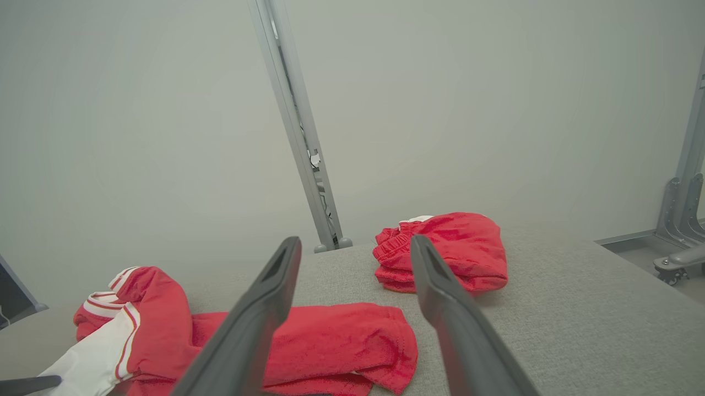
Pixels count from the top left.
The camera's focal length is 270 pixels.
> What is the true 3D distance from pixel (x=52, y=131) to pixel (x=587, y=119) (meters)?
1.349 m
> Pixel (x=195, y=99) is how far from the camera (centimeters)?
64.0 cm
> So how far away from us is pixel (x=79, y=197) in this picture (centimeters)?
70.9 cm
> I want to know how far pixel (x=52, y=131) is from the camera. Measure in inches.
25.5 in
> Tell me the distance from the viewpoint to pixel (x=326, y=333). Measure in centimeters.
21.9 cm
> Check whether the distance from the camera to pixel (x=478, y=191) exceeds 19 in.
yes
